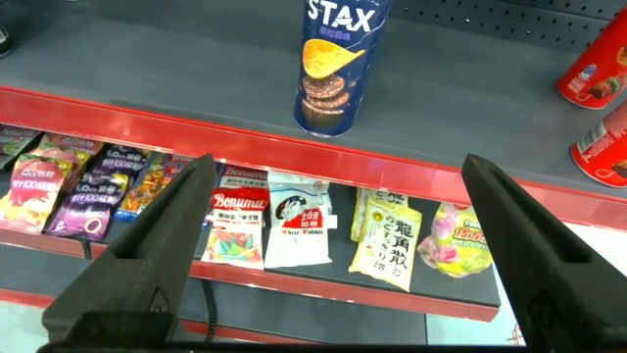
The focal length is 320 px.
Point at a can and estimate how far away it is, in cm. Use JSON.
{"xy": [343, 23], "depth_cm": 23.3}
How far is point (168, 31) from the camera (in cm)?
42.5
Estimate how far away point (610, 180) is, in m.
0.351
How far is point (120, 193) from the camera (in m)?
0.715
